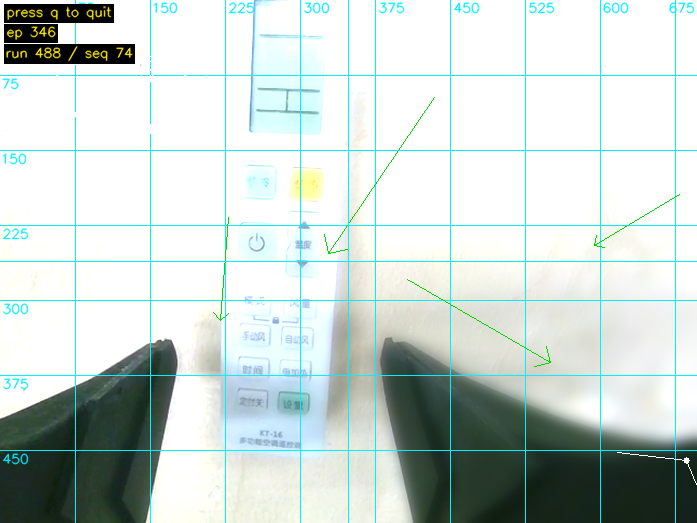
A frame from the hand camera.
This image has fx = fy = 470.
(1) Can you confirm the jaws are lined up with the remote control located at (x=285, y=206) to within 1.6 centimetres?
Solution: no
